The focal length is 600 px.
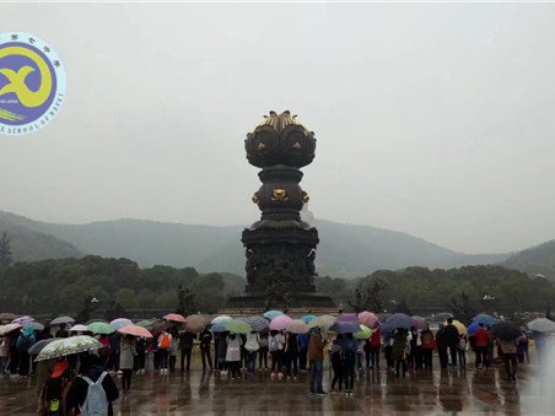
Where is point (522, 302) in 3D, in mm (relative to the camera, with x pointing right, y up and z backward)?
(31620, -12205, -76700)

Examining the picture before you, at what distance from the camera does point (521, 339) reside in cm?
1890

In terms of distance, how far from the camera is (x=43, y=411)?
7.22 meters

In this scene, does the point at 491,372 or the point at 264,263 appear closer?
the point at 491,372

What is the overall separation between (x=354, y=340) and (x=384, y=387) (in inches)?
85.4

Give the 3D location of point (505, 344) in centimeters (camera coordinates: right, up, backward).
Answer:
(605, -362, -1580)

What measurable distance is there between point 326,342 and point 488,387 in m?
4.37

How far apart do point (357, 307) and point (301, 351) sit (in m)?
10.6

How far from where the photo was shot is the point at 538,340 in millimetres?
18002

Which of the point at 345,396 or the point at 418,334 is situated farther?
the point at 418,334

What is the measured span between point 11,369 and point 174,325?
492 cm

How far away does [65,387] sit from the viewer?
23.8 ft

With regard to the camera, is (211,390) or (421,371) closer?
(211,390)

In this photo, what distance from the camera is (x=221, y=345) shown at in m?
17.9

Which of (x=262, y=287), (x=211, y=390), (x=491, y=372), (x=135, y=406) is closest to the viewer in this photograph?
(x=135, y=406)

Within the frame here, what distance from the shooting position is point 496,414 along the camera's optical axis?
1112cm

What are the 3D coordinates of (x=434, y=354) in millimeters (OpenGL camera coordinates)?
(6689, -6242, -25521)

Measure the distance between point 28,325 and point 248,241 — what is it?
54.0ft

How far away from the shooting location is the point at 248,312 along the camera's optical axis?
30.0 metres

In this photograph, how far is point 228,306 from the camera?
1272 inches

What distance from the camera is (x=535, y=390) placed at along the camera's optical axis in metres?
14.0

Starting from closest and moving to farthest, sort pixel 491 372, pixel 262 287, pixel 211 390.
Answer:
pixel 211 390 → pixel 491 372 → pixel 262 287

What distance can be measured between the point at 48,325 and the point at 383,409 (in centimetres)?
1140
